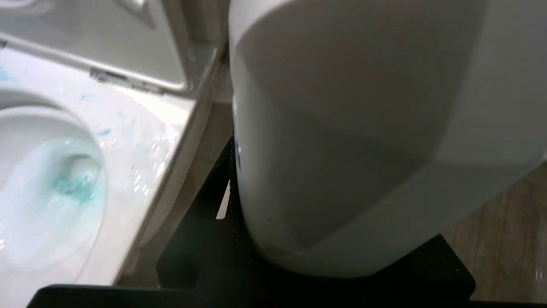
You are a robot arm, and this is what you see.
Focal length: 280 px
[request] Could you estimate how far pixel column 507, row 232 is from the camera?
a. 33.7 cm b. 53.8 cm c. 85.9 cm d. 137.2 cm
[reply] c.
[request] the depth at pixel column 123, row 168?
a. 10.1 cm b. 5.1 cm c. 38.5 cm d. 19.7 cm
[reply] c.
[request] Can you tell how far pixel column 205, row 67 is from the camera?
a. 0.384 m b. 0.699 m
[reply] a.
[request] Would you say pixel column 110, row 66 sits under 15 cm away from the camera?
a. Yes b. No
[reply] b.
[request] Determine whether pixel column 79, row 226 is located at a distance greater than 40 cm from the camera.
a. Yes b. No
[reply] a.
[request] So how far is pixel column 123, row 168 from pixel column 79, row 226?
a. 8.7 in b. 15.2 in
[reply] a.
